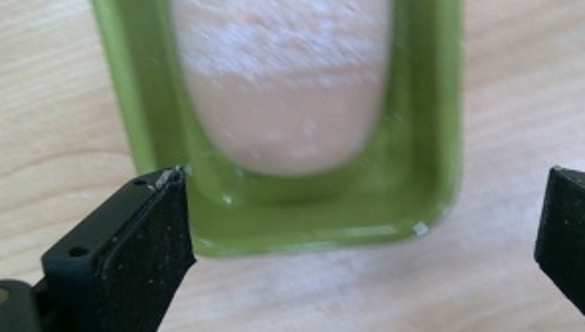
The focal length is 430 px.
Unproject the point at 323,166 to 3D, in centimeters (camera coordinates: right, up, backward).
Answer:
(0.9, 0.0, -12.6)

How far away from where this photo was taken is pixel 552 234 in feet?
0.30

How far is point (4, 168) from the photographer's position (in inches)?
6.72

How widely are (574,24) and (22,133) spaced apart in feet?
0.64

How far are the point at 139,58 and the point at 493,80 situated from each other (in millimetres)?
112

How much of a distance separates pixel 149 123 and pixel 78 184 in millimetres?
67

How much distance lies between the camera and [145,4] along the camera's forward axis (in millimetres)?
123

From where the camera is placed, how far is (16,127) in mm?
165

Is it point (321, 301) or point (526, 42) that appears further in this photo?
point (321, 301)

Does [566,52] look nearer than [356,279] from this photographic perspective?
Yes

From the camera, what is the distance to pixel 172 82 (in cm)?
13.1

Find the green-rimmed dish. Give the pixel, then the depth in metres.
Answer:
(283, 192), 0.147 metres

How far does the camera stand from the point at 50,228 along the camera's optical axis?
178 millimetres

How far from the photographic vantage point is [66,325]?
6.8 cm

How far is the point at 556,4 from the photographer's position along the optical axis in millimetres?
133

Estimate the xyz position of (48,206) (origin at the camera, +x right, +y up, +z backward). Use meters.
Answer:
(-0.096, -0.016, -0.175)

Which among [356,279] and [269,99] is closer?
[269,99]

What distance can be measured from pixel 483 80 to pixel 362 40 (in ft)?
0.19
